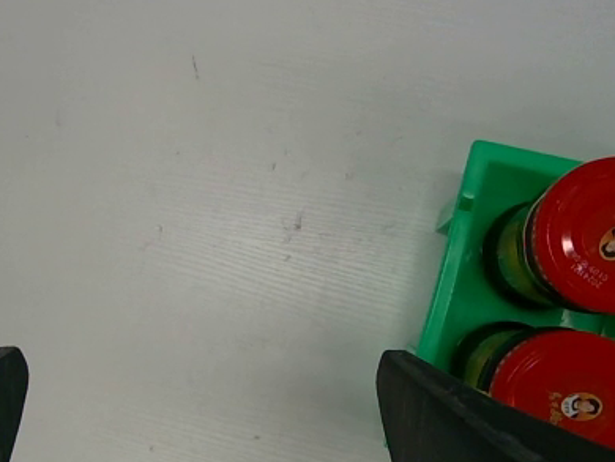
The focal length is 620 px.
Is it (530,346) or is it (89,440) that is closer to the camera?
(530,346)

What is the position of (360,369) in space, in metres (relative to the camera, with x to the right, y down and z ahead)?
(0.034, 0.091, 0.407)

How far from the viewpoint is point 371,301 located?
412mm

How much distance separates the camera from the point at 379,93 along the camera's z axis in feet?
1.408

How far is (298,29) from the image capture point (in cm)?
43.9

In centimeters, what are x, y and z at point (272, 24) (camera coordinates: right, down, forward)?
(-2.6, -14.2, 44.0)

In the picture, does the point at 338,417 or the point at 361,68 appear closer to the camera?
the point at 338,417

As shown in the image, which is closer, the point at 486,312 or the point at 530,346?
the point at 530,346

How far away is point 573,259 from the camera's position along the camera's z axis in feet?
0.893

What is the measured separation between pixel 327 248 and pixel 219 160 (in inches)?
3.79

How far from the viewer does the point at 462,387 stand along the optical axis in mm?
117

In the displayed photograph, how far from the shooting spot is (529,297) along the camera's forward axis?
0.341m

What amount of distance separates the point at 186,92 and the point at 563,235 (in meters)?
0.272

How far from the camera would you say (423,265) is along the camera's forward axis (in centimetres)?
41.3

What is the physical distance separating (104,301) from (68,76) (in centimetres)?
16.9

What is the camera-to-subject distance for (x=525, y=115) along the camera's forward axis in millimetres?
421

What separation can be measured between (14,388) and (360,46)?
1.166 ft

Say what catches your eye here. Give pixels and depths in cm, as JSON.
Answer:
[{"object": "green tray", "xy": [439, 330], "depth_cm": 33.0}]
